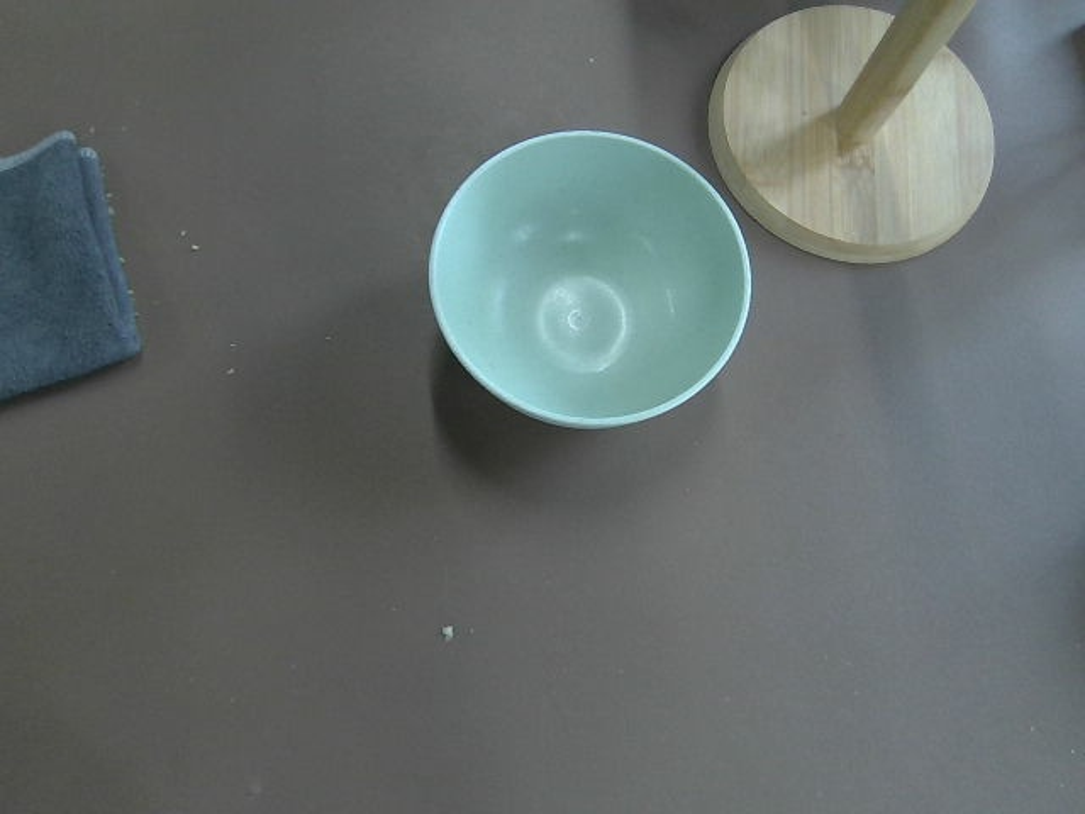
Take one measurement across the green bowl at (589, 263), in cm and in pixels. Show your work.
Real span: about 13.2 cm
Edges: (479, 168), (699, 388)
Span in the image = sqrt((699 - 479)^2 + (388 - 168)^2) = 311 px
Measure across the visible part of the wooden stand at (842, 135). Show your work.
Real span: about 14.7 cm
Edges: (713, 144), (991, 125)
Span in the image = sqrt((991 - 713)^2 + (144 - 125)^2) = 279 px
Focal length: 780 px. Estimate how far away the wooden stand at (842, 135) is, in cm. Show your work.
Distance = focal length * real span / span in the image = 780 * 14.7 / 279 = 41.1 cm
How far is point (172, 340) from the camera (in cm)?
36.8
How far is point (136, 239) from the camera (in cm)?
38.1
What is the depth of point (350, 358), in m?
0.37
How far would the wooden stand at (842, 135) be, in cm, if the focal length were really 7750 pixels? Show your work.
Distance = focal length * real span / span in the image = 7750 * 14.7 / 279 = 408.3 cm
